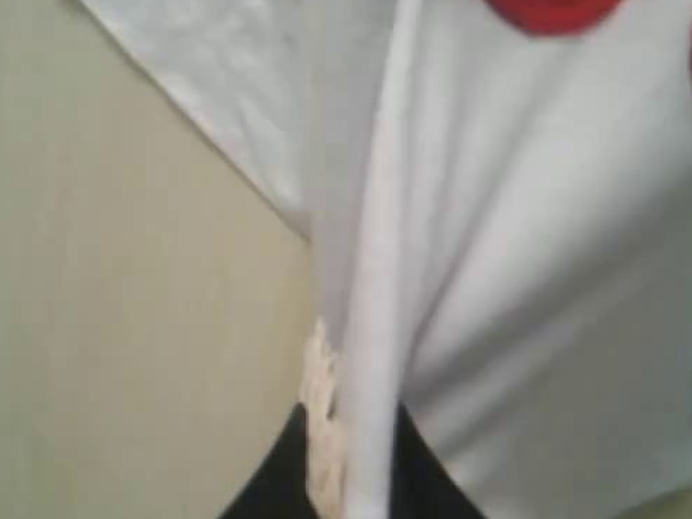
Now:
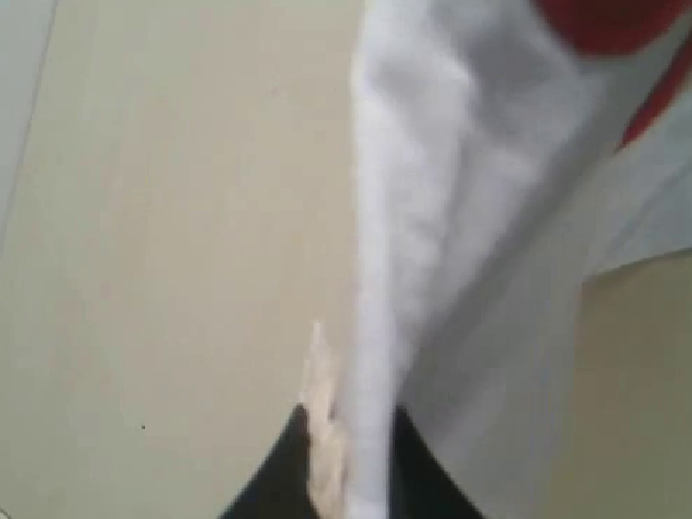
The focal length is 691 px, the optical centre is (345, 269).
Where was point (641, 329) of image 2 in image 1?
out of view
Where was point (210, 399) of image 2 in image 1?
hidden
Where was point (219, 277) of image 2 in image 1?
[231, 353]
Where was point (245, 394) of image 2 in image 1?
hidden
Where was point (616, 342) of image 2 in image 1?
out of view
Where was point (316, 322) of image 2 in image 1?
hidden
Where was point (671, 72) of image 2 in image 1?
out of view
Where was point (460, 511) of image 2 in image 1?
on the gripper
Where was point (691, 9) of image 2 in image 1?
out of view
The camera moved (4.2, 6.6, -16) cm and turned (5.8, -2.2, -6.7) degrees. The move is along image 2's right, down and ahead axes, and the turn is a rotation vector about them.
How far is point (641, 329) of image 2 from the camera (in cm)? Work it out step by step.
Match in image 1: out of view, so can't triangulate
Estimated depth ≈ 37.1 cm
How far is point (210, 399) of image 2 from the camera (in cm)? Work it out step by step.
Match in image 1: hidden, so can't triangulate
Estimated depth ≈ 51.8 cm
